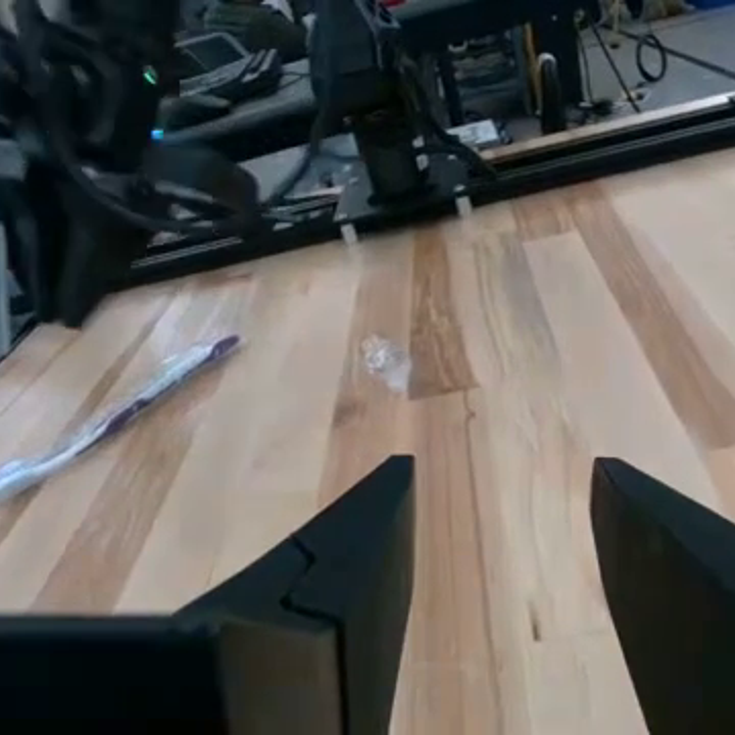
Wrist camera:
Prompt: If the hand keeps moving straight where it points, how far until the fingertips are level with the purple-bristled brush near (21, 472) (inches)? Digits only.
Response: 9.6

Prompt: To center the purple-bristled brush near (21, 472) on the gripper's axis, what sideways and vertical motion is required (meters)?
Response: left by 0.257, down by 0.137

